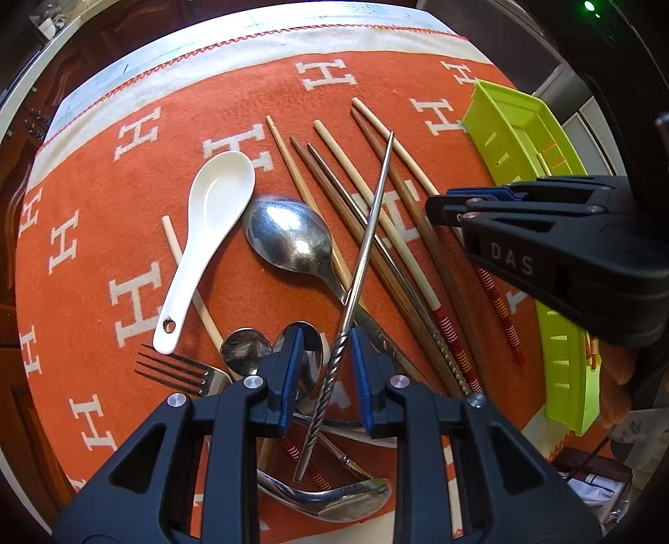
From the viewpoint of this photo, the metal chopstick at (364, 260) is 13.8 centimetres away.
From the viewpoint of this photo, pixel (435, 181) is 16.4 centimetres away.
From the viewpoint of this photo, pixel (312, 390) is 12.4 centimetres away.
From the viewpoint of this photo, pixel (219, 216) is 13.6 centimetres away.
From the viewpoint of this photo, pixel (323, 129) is 16.0 centimetres away.
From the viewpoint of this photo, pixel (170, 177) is 14.8 centimetres away.
